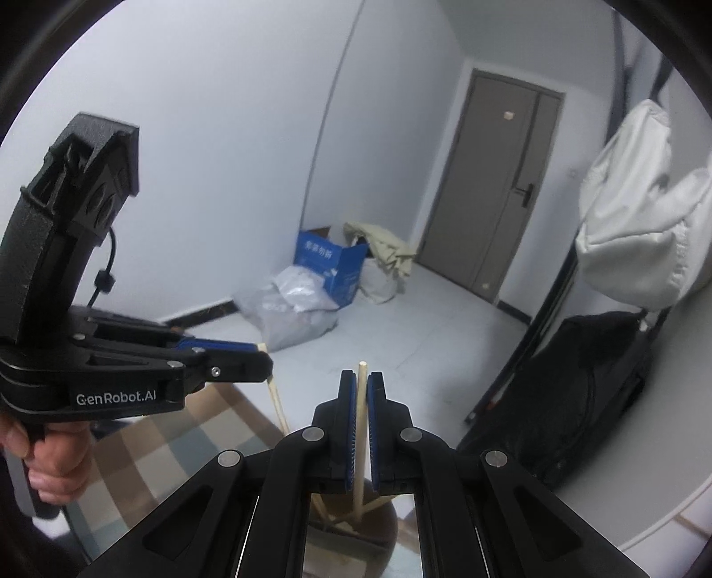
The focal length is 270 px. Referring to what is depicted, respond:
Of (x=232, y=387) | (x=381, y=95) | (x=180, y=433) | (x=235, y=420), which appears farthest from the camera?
(x=381, y=95)

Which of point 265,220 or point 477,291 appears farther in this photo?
point 477,291

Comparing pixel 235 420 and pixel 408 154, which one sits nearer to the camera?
pixel 235 420

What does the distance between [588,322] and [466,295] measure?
1989 mm

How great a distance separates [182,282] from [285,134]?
75.3 cm

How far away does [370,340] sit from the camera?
1.352 metres

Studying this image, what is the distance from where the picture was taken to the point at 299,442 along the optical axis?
0.074 metres

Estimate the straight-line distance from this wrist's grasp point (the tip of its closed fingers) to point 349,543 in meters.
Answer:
0.139

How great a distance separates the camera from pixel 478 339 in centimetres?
163.3

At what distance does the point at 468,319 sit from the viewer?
183.3cm

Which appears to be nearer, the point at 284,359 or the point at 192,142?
the point at 192,142

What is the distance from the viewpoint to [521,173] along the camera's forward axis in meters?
1.759

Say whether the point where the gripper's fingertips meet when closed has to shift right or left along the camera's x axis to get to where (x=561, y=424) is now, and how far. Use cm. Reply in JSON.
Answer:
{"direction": "right", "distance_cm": 23.9}

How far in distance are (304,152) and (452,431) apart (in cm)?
136.3

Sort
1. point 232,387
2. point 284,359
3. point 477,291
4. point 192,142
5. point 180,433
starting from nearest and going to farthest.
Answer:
point 180,433 < point 232,387 < point 192,142 < point 284,359 < point 477,291

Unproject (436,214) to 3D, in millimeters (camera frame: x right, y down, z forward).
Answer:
(675, -856, 2342)

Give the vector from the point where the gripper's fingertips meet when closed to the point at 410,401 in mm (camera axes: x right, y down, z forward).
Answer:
(194, 343, 930)

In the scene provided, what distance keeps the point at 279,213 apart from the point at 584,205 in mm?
1200

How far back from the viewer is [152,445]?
0.268 m

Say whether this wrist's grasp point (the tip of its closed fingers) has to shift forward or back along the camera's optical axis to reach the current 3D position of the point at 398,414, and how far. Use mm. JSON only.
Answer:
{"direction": "back", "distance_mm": 35}

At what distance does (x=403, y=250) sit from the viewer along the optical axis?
150.5cm

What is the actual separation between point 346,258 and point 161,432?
3.685ft

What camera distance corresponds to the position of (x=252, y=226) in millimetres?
1110

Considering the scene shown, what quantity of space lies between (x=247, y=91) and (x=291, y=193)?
0.548 m

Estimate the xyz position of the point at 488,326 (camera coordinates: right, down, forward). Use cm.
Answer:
(91.0, 13.2, 183.6)

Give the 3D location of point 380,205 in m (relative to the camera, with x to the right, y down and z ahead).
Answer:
(0.122, -0.720, 1.830)

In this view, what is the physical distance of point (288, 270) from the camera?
1.319 m
